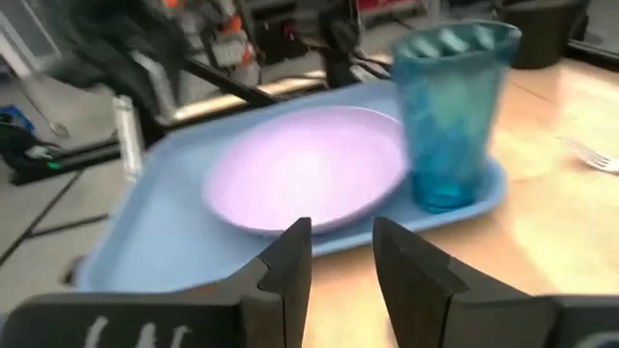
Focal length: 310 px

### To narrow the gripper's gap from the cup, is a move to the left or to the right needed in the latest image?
right

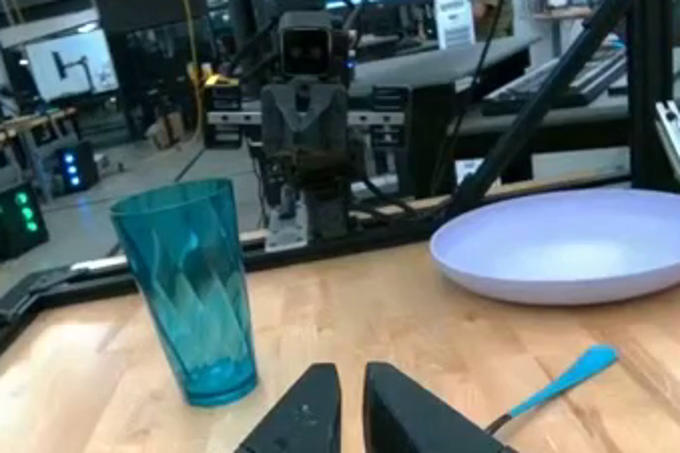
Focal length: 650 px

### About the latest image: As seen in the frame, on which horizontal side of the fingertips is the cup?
left

